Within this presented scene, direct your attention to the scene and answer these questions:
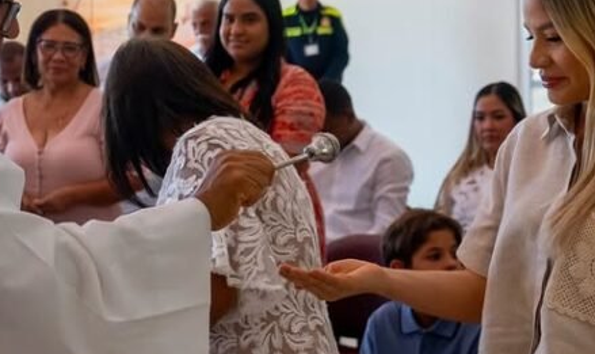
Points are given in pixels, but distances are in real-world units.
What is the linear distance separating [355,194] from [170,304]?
148 inches

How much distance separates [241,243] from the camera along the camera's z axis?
88.9 inches

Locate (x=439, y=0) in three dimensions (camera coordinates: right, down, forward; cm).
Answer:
(89, -110, 959)

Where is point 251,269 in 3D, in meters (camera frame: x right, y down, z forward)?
(-0.07, 0.13, 2.26)

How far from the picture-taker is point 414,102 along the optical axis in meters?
9.71

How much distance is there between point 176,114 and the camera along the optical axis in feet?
7.98

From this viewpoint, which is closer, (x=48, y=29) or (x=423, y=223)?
(x=423, y=223)

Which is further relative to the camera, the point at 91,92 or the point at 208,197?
the point at 91,92

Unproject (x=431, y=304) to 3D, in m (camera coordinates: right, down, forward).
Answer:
(0.19, 0.18, 2.22)

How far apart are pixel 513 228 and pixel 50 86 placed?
3081 millimetres

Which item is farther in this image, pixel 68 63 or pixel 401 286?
pixel 68 63

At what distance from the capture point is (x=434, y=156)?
9.64m

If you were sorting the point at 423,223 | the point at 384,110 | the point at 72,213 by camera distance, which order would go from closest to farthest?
the point at 423,223 < the point at 72,213 < the point at 384,110

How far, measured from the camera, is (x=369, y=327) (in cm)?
384

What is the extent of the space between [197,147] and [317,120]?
7.26ft

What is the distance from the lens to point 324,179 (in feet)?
18.9

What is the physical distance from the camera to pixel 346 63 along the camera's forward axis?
946 cm

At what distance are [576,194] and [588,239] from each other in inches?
2.4

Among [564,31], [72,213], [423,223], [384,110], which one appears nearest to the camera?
[564,31]

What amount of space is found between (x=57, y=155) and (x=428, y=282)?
2.72m

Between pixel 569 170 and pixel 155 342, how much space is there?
61cm

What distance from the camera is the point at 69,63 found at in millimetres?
4963

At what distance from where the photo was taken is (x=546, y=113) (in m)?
2.16
